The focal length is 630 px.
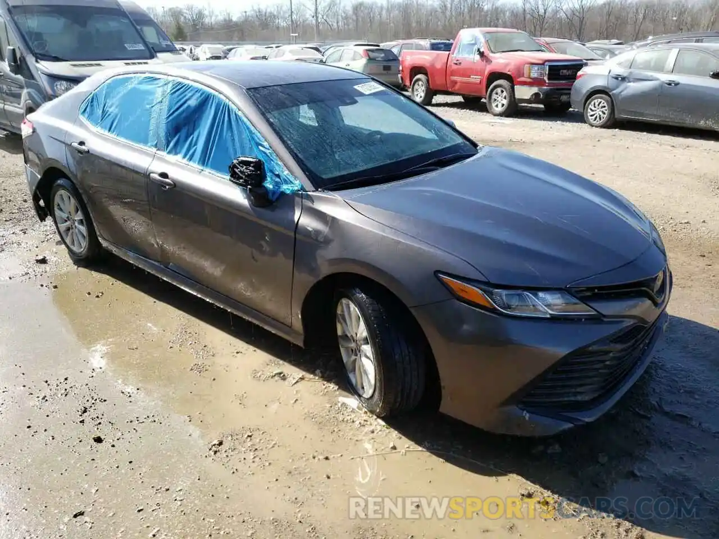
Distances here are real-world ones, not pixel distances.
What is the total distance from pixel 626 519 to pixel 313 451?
1411 millimetres

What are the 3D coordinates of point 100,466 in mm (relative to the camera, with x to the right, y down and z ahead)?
(-1239, 943, 2996)

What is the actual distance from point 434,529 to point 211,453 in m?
1.16

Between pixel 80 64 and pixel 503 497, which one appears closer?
pixel 503 497

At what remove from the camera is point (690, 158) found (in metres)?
8.91

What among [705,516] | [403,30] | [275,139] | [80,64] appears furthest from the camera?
[403,30]

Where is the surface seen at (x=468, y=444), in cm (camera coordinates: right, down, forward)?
(53, 85, 302)

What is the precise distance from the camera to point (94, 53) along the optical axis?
9.51 metres

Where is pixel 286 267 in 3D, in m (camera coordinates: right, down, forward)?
(-0.39, -0.01, 3.33)

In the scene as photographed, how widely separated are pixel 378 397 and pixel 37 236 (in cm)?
469

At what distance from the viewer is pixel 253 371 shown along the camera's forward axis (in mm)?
3730

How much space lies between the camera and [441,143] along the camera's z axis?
399 cm

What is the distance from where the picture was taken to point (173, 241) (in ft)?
13.3

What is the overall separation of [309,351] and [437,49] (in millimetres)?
19127

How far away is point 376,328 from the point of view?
9.59 feet

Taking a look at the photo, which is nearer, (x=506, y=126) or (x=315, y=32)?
(x=506, y=126)

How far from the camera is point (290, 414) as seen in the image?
333 cm

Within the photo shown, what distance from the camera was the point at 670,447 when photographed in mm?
2941

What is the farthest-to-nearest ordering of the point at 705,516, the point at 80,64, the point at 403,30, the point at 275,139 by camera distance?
1. the point at 403,30
2. the point at 80,64
3. the point at 275,139
4. the point at 705,516

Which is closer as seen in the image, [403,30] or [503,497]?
[503,497]

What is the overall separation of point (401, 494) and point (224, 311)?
2.21 metres

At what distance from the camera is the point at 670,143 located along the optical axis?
10.1 meters

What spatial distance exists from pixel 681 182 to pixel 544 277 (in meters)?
5.91
